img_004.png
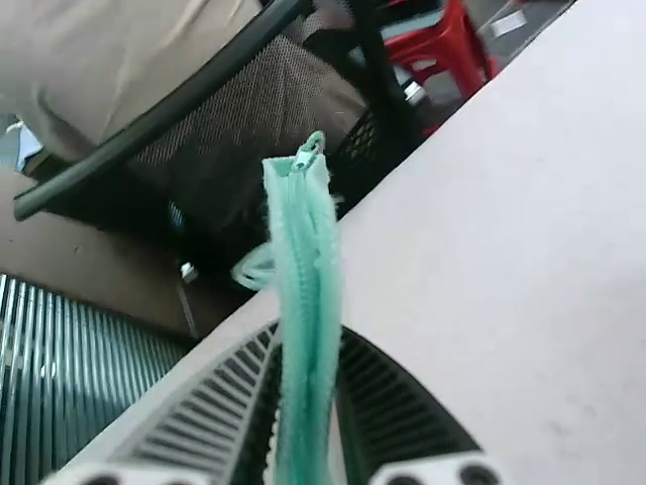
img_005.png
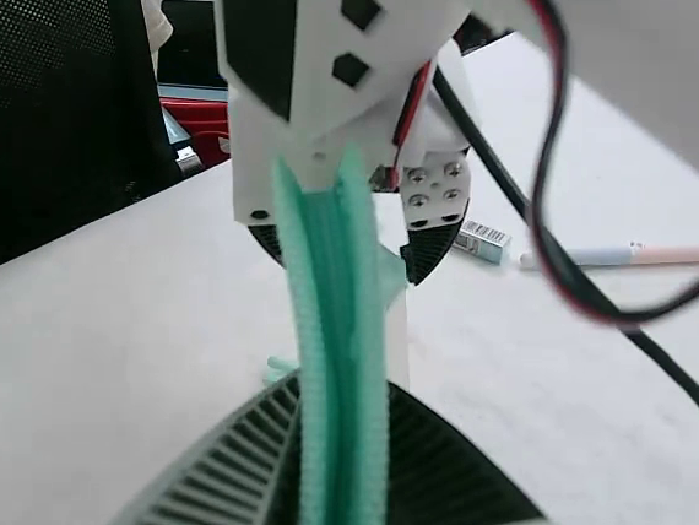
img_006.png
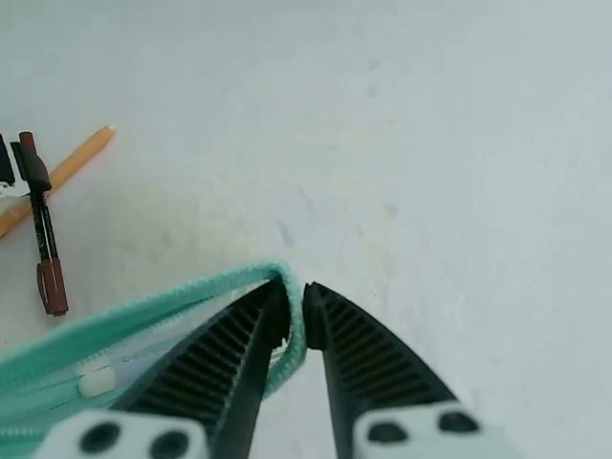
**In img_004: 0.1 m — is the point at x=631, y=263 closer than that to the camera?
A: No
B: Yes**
A

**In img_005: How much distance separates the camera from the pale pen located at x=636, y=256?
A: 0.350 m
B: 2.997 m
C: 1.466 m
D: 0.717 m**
A

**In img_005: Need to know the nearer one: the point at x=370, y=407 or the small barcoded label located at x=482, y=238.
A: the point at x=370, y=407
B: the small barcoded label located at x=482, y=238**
A

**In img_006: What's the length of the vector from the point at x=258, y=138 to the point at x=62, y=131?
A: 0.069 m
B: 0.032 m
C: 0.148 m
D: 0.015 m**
C

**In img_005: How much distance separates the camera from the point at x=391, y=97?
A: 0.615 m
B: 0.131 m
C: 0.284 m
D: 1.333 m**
B

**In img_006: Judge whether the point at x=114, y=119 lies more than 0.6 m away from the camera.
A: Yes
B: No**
B

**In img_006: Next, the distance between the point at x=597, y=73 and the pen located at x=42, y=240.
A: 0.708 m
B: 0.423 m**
B

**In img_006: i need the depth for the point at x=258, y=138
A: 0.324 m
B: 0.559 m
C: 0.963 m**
A

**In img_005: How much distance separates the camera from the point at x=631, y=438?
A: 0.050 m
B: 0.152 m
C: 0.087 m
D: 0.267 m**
D

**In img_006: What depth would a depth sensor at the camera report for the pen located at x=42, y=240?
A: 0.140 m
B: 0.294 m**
B

